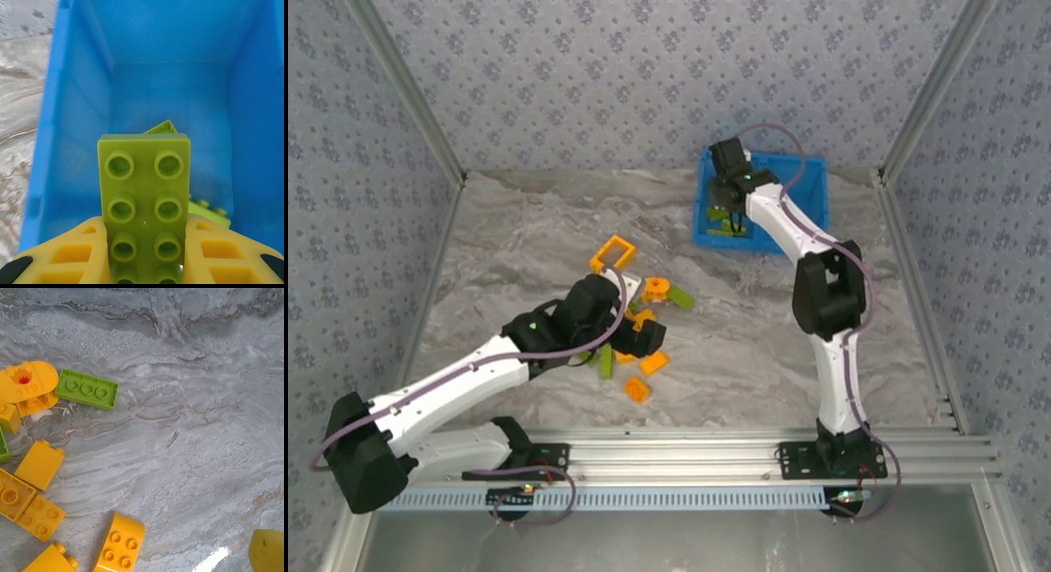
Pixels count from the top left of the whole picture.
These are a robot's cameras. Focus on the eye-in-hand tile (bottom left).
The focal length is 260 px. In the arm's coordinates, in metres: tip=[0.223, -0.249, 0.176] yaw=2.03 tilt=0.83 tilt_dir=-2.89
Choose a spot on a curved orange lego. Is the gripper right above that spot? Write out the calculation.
Curved orange lego: at (115, 548)
Going straight down, the gripper lands at: (84, 544)
Offset right in the image ≈ 0.027 m
Offset up in the image ≈ -0.004 m
Image right, in the arm's axes = (cos(yaw), sin(yaw)) = (cos(2.03), sin(2.03)) = (-0.443, 0.896)
Image up, in the arm's axes = (-sin(yaw), cos(yaw)) = (-0.896, -0.443)
Move = offset right × image right + offset up × image up = 0.027 × (-0.443, 0.896) + (-0.004) × (-0.896, -0.443) = (-0.008, 0.026) m
Goal = tip + move = (0.223, -0.249) + (-0.008, 0.026) = (0.215, -0.223) m
Length of the move = √((-0.008)² + 0.026²) = 0.027 m
Lined up (within 0.02 m)? 0.027 ≥ 0.02, so no
